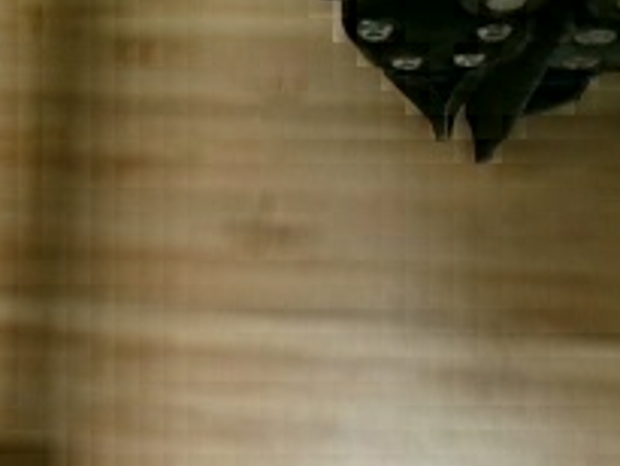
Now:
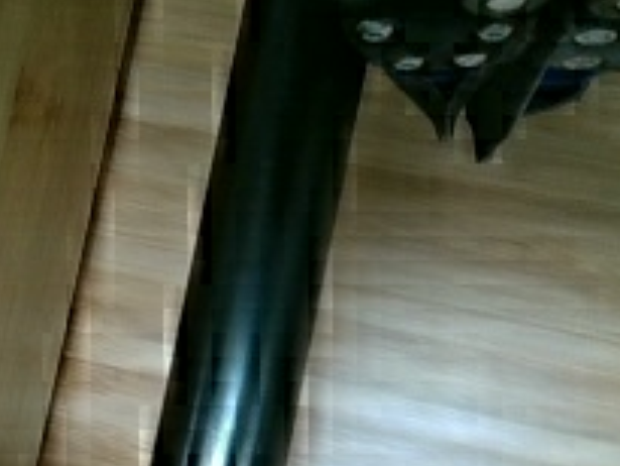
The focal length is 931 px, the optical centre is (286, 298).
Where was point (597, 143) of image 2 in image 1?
[87, 45]
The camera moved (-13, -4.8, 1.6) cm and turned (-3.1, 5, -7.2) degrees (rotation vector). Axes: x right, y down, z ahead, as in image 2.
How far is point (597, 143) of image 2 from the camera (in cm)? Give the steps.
In image 1: (87, 45)
Lens distortion: small
With the camera's turn undone = (87, 45) rotated by (3.1, -5, 7.2) degrees = (34, -45)
Shift in x = 34 - 597 = -563 px
Pixels from centre = 34 - 286 = -252 px
Depth = (focal length * move right - pixels from centre * move ahead) / shift = (931 * (-13) - (-252) * 1.6) / (-563) = (-12103 - (-403.2)) / (-563) = -11699.8 / (-563) = 20.8 cm
